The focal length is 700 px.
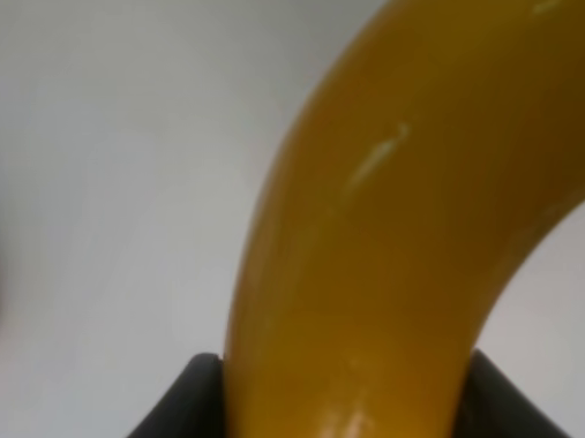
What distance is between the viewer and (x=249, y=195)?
0.732 feet

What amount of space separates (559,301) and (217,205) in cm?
11.4

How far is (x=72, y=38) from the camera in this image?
0.21 meters

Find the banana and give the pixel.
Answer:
(396, 231)

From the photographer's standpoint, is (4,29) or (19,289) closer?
(4,29)

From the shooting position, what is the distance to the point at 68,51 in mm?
208

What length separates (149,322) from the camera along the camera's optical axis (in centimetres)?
25.3

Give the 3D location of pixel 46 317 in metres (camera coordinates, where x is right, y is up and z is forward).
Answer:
(-0.089, -0.036, 0.258)

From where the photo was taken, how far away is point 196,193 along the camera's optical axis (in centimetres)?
22.5

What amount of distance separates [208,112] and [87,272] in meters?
0.08

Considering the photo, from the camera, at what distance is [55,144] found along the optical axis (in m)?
0.22

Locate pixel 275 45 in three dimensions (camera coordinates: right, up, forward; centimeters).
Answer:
(-0.5, 4.9, 19.9)

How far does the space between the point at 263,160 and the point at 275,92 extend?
0.02m

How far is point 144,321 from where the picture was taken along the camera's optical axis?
0.25m

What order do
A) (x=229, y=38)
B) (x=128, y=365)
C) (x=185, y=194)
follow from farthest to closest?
(x=128, y=365), (x=185, y=194), (x=229, y=38)

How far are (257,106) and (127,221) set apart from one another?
0.06m

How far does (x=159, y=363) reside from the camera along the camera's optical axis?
26.1 cm
